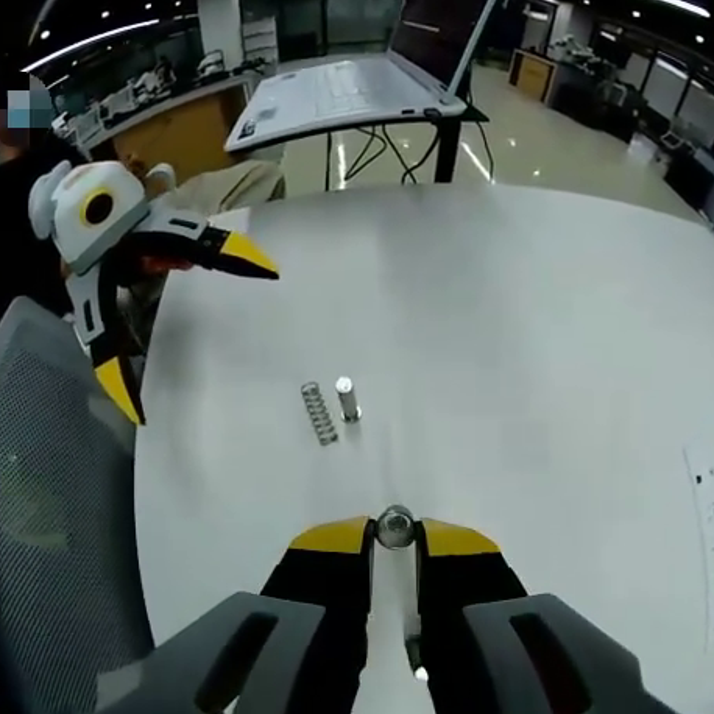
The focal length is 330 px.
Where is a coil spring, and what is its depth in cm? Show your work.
Location: (315, 402)
Endpoints: (307, 384), (330, 442)
Size in pixels = sqrt((330 - 307)^2 + (442 - 384)^2) = 62 px
True size: about 5.3 cm
Distance from the camera = focal length * true size / size in pixels = 330 * 5.3 / 62 = 28.2 cm
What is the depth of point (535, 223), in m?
0.40
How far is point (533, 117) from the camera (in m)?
2.54
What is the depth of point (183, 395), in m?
0.27
